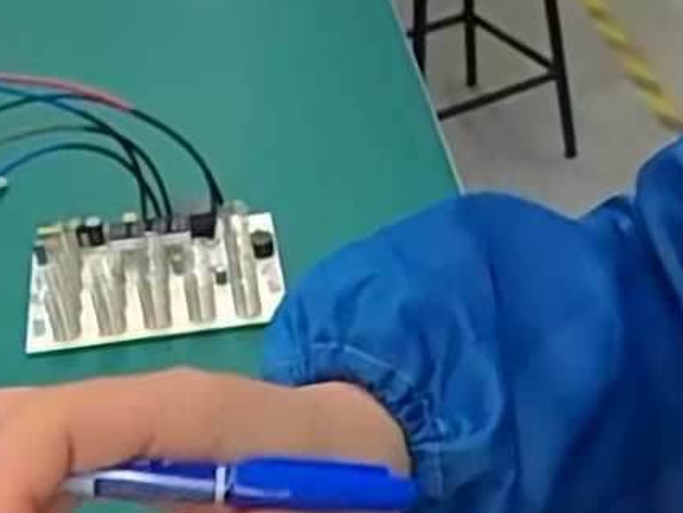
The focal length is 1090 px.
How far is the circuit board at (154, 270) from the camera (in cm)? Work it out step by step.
Edges: (28, 291), (282, 260)
True span ≈ 13.0 cm
Span in pixels = √((282 − 28)² + (291 − 260)²) = 256 px
Distance = focal length × true span / span in pixels = 1090 × 13.0 / 256 = 55.4 cm
